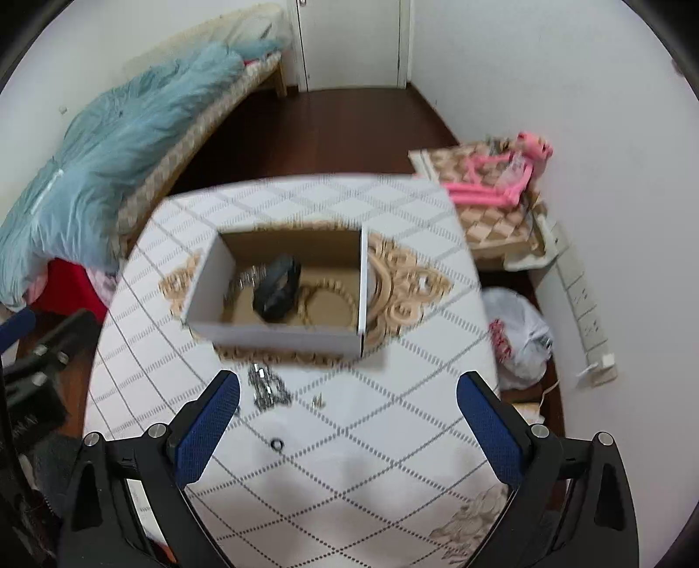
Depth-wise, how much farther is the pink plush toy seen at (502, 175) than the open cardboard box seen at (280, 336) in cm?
41.9

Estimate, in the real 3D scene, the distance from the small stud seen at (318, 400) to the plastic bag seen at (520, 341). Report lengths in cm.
52.0

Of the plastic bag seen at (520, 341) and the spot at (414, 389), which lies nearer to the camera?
spot at (414, 389)

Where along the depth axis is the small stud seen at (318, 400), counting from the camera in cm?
25.9

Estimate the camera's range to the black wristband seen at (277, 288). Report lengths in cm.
27.2

